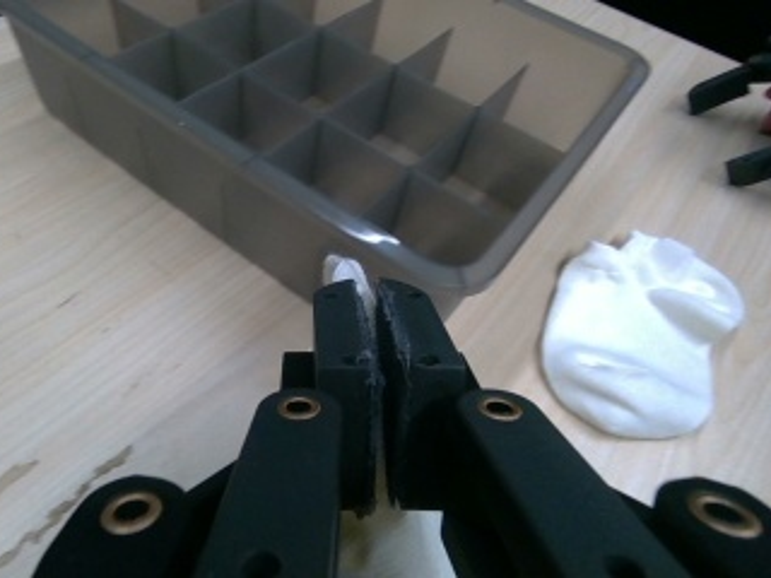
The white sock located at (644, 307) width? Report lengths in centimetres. roughly 8.6cm
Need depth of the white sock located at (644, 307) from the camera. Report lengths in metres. The camera is 0.293m from the white sock located at (644, 307).
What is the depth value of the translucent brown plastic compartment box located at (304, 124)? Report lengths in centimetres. Its depth is about 29.0cm.
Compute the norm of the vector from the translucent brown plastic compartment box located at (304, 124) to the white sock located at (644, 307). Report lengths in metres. Looks like 0.216m.
